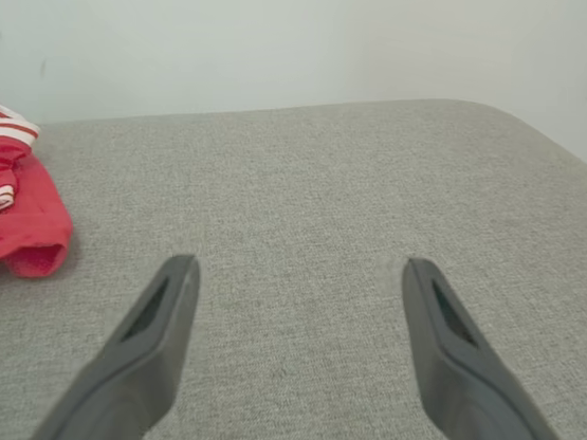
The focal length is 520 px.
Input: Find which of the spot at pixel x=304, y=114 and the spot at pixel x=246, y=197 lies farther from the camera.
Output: The spot at pixel x=304, y=114 sits farther back.
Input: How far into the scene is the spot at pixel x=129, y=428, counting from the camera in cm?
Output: 7.4 centimeters or so.
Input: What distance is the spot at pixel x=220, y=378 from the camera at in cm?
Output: 20.3 centimeters from the camera.
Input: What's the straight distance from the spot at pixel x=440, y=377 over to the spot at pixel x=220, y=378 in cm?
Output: Just about 13.5 centimeters.
